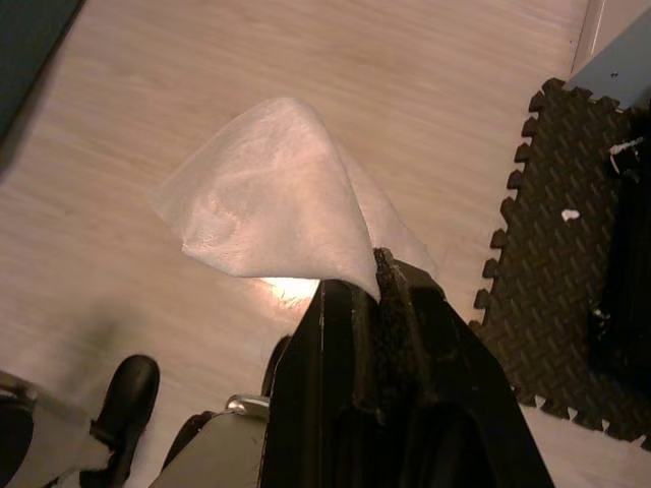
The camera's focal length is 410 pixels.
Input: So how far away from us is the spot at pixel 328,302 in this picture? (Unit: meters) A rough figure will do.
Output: I'd say 0.07m.
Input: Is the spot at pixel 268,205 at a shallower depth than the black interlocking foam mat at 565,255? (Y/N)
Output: Y
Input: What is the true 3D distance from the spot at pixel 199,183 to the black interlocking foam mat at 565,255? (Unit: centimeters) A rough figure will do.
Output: It's about 72cm.
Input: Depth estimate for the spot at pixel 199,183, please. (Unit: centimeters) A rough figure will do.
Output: Roughly 12cm.
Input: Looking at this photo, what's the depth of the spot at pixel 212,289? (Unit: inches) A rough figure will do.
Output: 26in or so.
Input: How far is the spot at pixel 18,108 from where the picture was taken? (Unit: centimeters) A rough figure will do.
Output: 75cm, roughly.
